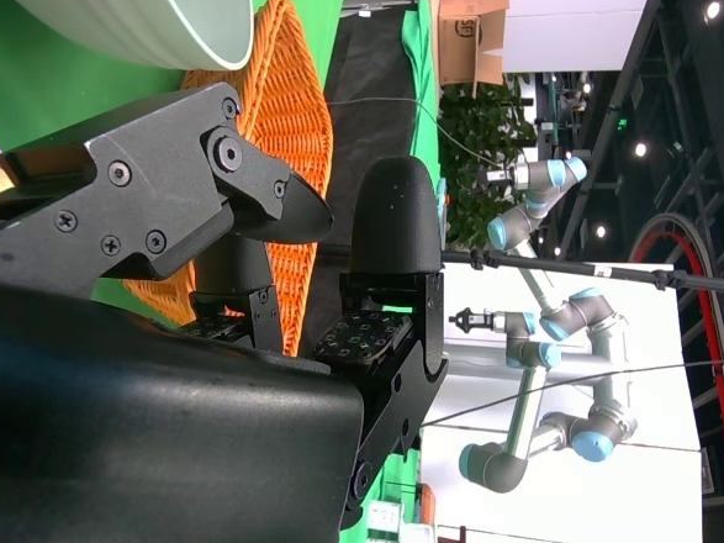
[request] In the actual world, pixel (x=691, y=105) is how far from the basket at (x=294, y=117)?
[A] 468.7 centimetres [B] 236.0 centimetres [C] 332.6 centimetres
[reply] [A] 468.7 centimetres
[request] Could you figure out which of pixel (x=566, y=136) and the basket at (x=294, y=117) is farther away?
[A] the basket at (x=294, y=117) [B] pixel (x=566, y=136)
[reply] [B] pixel (x=566, y=136)
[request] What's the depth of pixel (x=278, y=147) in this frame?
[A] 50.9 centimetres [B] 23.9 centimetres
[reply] [A] 50.9 centimetres
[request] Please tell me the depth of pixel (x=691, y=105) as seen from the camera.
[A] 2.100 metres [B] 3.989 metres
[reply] [B] 3.989 metres
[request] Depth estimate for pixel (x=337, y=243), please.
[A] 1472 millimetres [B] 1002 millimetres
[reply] [B] 1002 millimetres
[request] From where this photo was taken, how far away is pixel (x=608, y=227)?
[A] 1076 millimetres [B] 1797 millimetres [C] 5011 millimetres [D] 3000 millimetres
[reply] [C] 5011 millimetres
